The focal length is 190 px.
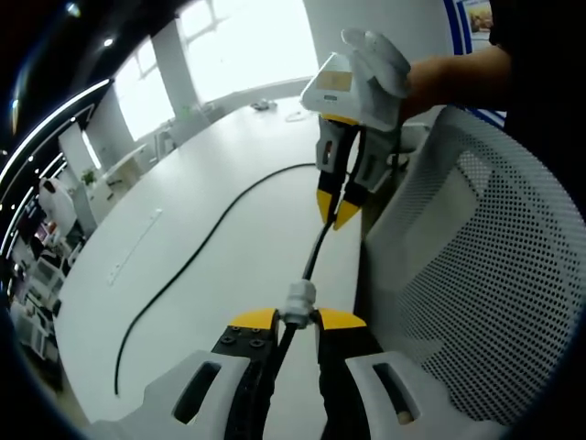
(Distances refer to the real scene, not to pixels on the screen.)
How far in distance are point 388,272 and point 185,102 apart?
10.218 ft

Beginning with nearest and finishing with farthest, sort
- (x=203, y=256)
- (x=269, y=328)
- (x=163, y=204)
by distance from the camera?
(x=269, y=328) → (x=203, y=256) → (x=163, y=204)

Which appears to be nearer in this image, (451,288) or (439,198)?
(451,288)

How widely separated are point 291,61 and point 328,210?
222.0 cm

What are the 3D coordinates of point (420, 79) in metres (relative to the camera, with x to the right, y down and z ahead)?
(0.123, -0.140, 0.122)

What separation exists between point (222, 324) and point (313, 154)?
0.492m

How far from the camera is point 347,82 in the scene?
9.6 centimetres

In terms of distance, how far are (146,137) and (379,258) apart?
4.190m

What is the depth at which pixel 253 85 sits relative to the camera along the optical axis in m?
1.883

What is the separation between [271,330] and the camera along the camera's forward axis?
0.082 meters

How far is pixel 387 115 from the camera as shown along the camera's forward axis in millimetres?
108

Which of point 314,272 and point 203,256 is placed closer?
point 314,272

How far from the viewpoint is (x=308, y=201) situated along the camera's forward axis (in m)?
0.398

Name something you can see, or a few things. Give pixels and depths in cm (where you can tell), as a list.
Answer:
- cable (316, 252)
- gland (299, 299): 11.6 cm

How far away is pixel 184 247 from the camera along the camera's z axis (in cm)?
37.0

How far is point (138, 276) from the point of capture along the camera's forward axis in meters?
0.329

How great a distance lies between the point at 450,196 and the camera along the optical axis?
137mm

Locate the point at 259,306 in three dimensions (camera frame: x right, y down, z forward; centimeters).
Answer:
(-5.2, 12.0, 25.3)
